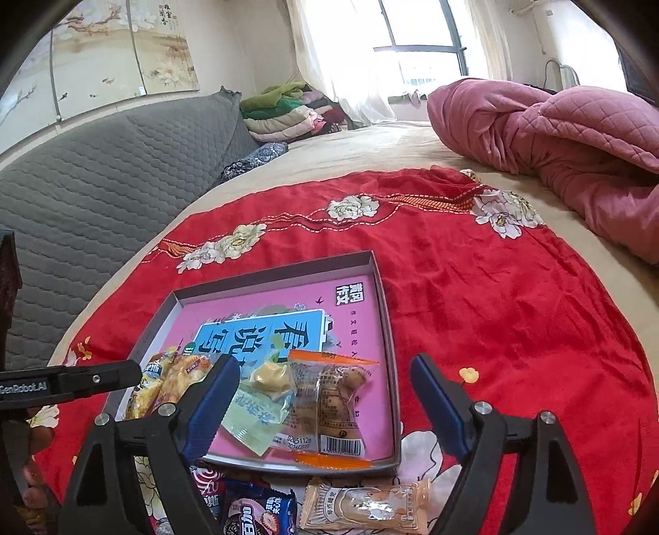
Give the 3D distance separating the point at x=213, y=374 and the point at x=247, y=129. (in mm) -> Approximately 1896mm
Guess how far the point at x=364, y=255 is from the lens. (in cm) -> Approximately 28.7cm
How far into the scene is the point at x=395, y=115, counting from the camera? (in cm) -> Approximately 200.0cm
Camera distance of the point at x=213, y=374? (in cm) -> Approximately 9.3cm
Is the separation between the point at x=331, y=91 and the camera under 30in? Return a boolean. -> False
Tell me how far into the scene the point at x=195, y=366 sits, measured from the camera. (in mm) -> Approximately 203mm
